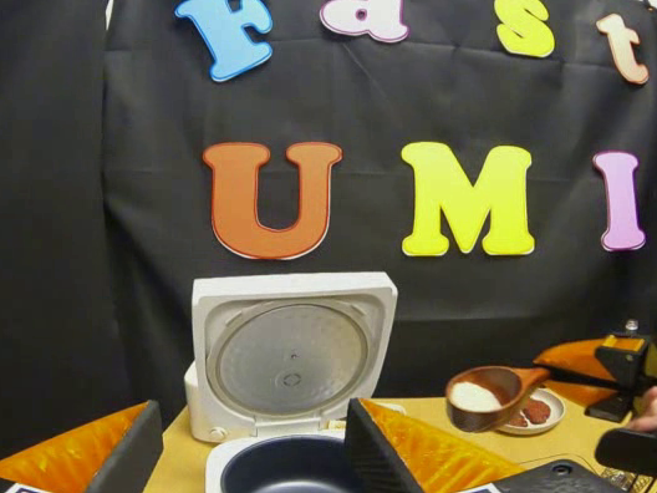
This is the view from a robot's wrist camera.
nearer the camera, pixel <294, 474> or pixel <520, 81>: pixel <294, 474>
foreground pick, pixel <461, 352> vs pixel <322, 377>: pixel <322, 377>
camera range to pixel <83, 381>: 74.7 centimetres
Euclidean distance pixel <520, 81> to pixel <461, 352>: 78.4 centimetres
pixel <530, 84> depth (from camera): 85.1 centimetres
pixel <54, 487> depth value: 6.5 centimetres
